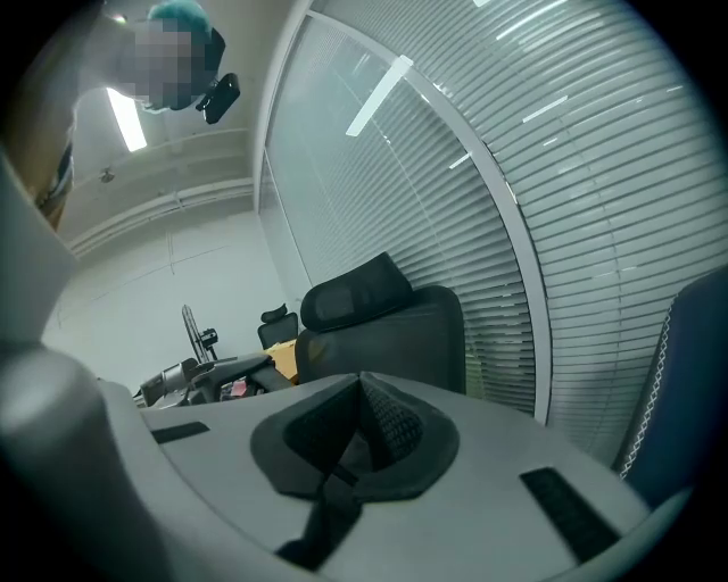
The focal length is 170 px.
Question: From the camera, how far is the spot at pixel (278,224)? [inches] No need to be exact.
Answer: 53 inches.

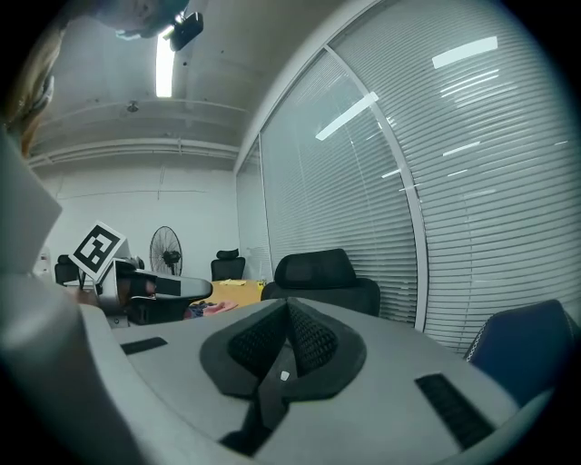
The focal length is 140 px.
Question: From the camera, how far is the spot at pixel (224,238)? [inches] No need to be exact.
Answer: 81 inches.

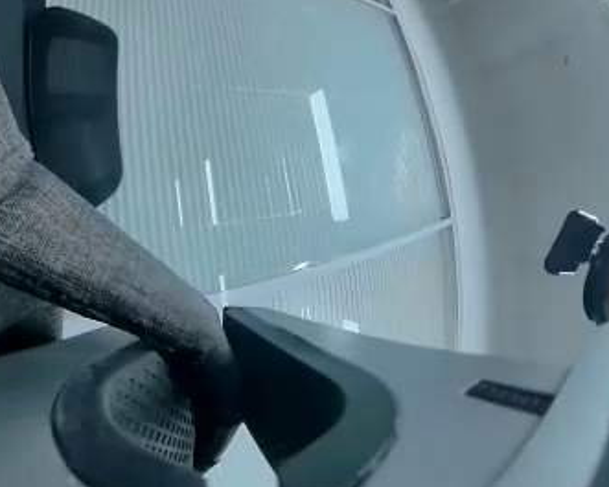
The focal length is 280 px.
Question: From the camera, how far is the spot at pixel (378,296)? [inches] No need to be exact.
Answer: 41 inches.

